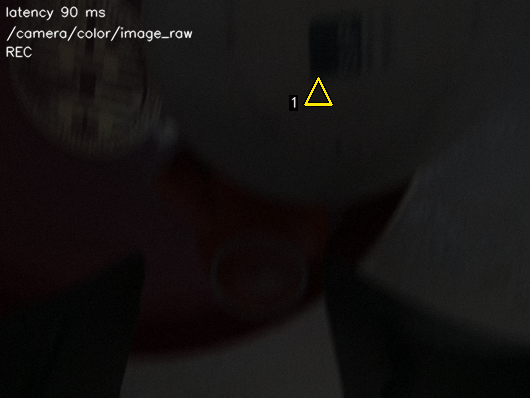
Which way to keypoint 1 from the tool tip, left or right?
right

